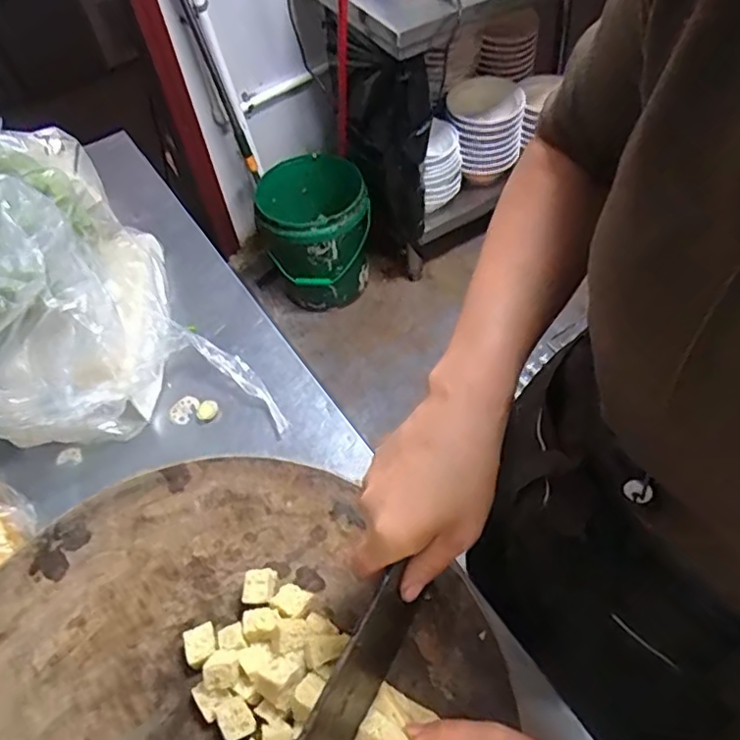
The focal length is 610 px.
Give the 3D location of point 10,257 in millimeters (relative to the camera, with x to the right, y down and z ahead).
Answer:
(-332, -104, 567)

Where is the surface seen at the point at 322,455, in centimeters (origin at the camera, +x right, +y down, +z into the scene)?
(-5.1, 9.2, 65.5)

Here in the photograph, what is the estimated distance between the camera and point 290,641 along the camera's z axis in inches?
17.75

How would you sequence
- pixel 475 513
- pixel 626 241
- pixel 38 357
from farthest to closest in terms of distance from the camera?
pixel 38 357 → pixel 475 513 → pixel 626 241

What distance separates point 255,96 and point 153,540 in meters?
1.340

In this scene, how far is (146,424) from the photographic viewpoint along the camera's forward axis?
0.703 m

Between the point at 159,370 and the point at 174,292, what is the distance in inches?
5.71

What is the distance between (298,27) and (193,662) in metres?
1.462

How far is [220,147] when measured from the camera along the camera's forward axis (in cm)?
163.4

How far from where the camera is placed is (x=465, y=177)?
1644 mm

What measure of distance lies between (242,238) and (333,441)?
1.302 meters

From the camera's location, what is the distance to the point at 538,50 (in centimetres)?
166.4

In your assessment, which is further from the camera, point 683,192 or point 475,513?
point 475,513

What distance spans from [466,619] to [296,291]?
1.263m

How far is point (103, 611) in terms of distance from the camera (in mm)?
504

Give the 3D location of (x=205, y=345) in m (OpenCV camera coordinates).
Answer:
(-0.191, -0.028, 0.712)

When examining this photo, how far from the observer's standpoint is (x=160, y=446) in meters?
0.689

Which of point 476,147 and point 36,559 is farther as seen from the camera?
point 476,147

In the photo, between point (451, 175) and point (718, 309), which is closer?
point (718, 309)

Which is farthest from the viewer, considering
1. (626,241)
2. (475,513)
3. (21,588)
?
(21,588)

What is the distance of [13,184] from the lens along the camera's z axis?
0.592m

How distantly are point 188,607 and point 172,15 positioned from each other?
1.315 metres

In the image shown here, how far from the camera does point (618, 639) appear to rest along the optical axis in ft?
1.361
